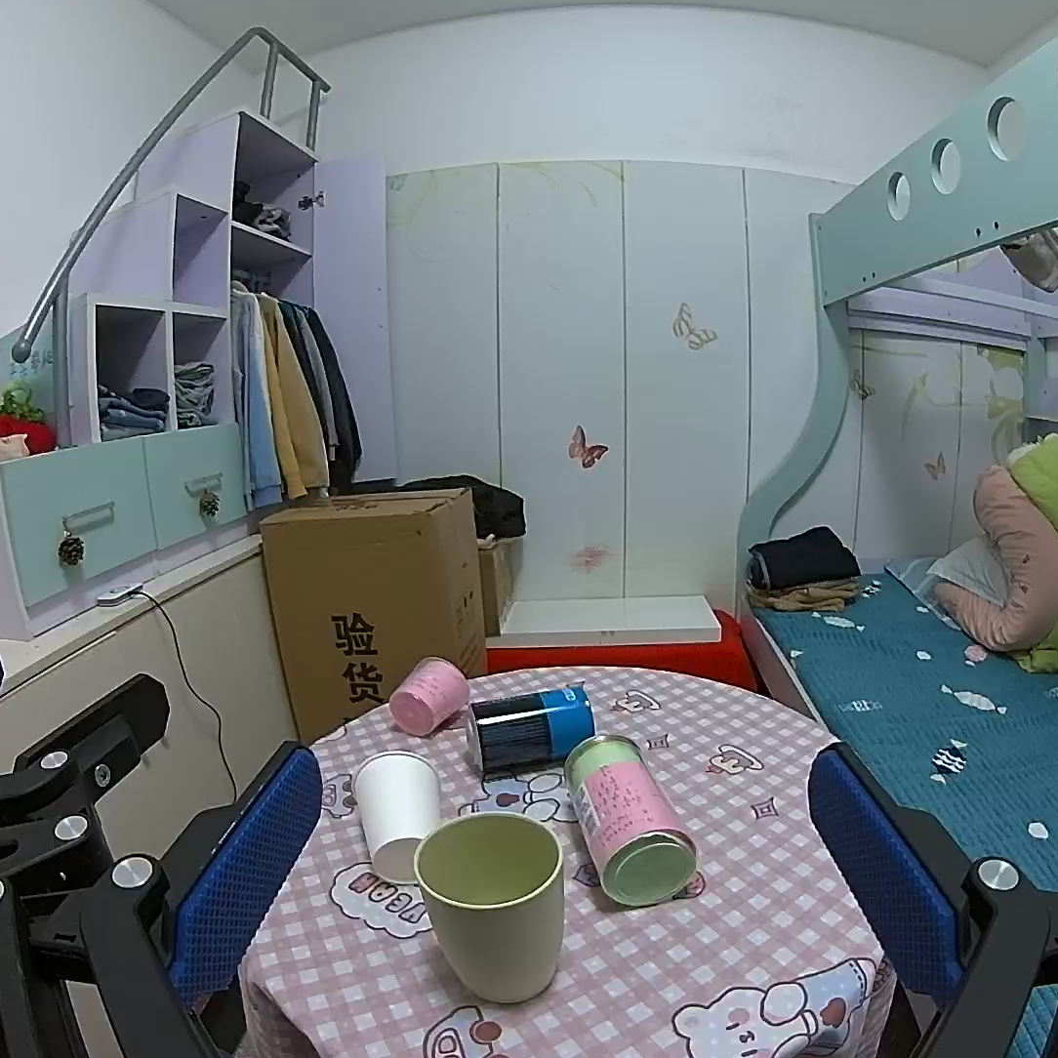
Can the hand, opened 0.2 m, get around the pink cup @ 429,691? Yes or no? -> Yes
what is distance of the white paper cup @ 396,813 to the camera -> About 0.401 m
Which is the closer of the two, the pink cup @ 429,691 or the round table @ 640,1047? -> The round table
